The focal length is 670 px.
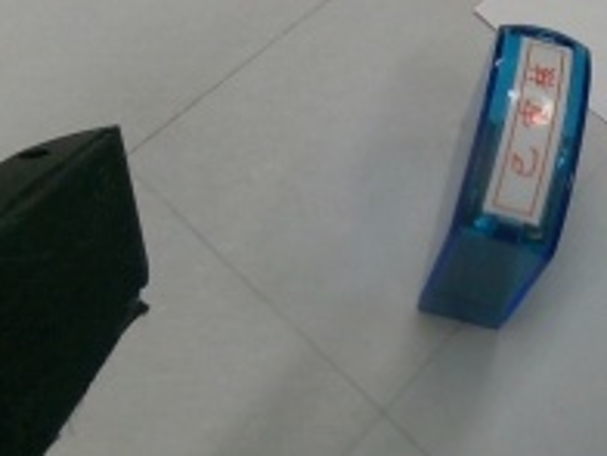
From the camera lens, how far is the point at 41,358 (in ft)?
0.251

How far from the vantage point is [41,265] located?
3.00 inches

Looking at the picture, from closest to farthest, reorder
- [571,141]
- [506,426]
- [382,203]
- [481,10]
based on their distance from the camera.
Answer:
[571,141] → [506,426] → [382,203] → [481,10]

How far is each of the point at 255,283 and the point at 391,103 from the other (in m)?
0.061

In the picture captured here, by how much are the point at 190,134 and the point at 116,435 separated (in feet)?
0.248

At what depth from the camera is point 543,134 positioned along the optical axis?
0.114 meters

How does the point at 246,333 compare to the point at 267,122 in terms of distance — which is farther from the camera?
the point at 267,122

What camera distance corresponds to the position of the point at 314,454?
0.151 meters

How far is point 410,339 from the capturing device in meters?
0.159

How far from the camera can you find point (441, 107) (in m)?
0.182

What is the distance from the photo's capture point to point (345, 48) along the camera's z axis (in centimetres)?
19.1

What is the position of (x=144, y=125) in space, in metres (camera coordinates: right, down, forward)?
(-0.040, -0.027, 0.186)

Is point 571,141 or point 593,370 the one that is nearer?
point 571,141

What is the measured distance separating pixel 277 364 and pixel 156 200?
5.2 centimetres

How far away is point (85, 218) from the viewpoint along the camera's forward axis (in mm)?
83

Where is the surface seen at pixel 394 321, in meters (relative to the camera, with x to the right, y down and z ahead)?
(0.022, 0.022, 0.161)

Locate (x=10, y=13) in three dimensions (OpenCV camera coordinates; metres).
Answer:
(-0.079, -0.059, 0.202)

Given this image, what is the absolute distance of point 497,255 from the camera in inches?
4.68

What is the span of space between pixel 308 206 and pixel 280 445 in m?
0.058

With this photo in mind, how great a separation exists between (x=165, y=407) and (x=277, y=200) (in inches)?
2.18

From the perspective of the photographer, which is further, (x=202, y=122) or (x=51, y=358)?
(x=202, y=122)

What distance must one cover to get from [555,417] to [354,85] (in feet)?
0.333

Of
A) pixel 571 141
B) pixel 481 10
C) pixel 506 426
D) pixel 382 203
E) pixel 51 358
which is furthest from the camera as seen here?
pixel 481 10
